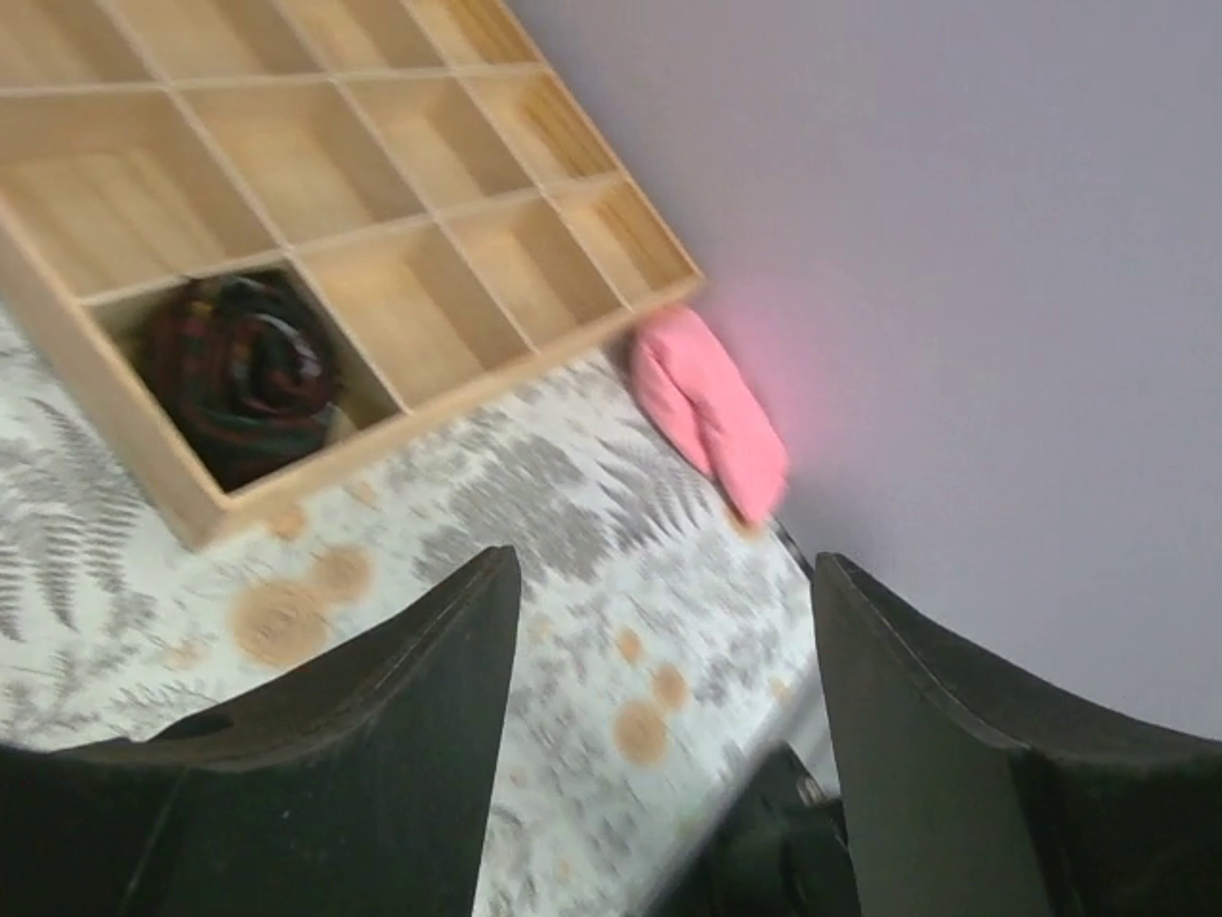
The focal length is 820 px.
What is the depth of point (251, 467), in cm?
37.7
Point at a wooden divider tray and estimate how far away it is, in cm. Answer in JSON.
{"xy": [146, 144], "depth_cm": 45.8}
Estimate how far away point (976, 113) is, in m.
0.567
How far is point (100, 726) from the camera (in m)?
0.336
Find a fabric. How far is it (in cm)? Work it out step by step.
Position in the image: (692, 392)
Endpoints: (643, 325), (776, 503)
Size in pixels = sqrt((776 - 643)**2 + (503 - 325)**2) = 222 px
Physical size ~ 18.3 cm
Depth = focal length * physical size / size in pixels = 820 * 18.3 / 222 = 67.6 cm
